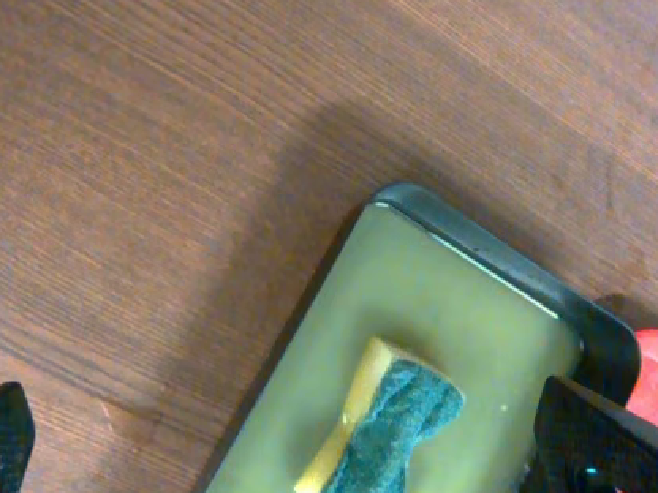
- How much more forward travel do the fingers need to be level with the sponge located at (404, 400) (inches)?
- 5.1 inches
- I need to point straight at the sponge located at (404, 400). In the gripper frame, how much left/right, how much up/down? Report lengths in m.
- Right by 0.062 metres; down by 0.127 metres
